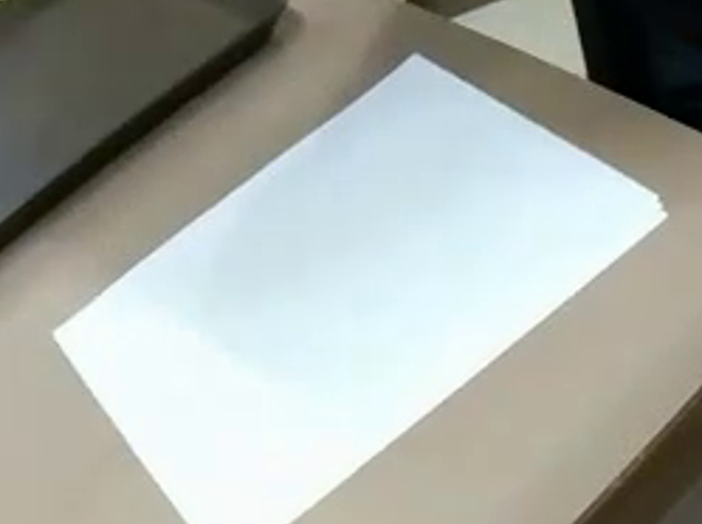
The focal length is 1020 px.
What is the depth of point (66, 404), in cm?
55.7
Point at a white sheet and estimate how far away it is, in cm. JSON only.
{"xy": [274, 345], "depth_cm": 54.5}
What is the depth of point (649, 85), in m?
0.788
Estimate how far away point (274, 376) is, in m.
0.533
